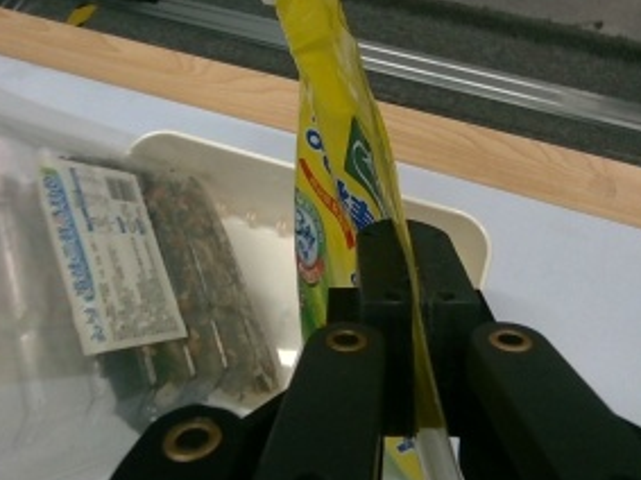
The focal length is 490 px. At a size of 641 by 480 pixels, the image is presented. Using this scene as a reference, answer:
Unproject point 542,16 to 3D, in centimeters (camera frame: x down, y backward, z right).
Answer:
(-60.7, -127.7, 60.4)

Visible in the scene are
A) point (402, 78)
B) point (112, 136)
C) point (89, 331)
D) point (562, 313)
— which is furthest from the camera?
point (402, 78)

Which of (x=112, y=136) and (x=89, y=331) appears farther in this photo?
(x=112, y=136)

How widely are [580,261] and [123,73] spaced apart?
0.450m

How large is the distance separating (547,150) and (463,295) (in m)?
0.400

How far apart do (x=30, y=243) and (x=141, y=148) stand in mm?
127

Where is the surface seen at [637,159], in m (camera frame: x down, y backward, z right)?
(-0.188, -1.088, 0.740)

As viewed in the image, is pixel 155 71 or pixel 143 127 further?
pixel 155 71

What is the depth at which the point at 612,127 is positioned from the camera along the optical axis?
112.6 cm

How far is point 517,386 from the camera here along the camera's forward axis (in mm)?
60

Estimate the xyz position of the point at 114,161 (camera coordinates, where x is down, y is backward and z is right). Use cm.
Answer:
(-4.3, -27.3, -11.1)

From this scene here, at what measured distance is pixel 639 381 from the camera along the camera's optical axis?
32.3 cm

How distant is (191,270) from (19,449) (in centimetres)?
12.3

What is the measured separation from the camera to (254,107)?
464 millimetres

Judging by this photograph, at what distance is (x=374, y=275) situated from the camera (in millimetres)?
89

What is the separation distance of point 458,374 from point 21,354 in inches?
6.79

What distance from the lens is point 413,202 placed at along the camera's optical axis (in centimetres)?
28.8

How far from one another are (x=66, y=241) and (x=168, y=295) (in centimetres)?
5.6

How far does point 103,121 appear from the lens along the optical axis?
0.445m

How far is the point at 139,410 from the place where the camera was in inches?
8.81

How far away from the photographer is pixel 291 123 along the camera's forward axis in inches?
17.85

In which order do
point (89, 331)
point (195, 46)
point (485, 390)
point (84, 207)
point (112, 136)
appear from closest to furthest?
point (485, 390)
point (89, 331)
point (84, 207)
point (112, 136)
point (195, 46)
